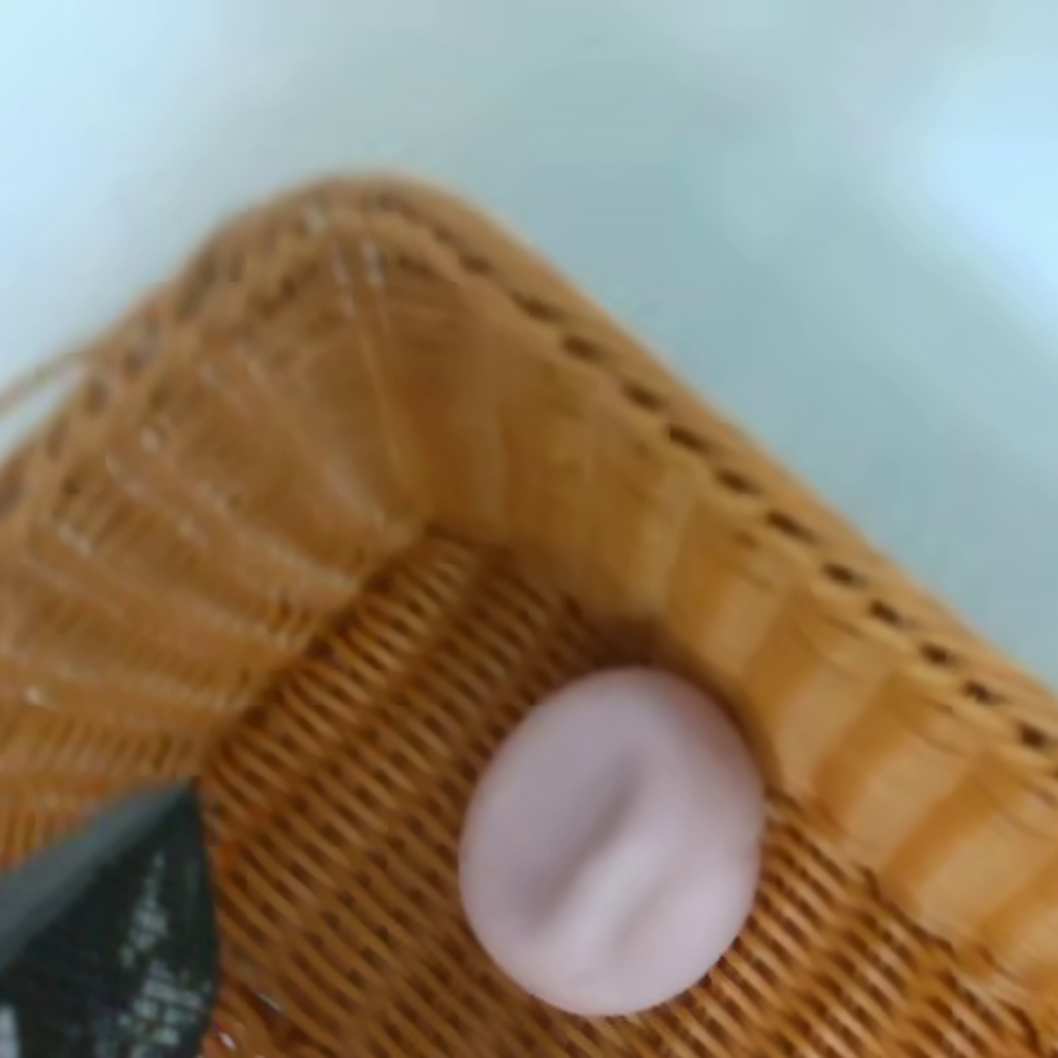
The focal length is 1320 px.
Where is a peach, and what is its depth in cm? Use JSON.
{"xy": [611, 840], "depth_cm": 27.4}
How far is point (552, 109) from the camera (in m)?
0.344
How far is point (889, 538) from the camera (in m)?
0.324
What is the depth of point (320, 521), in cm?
28.8
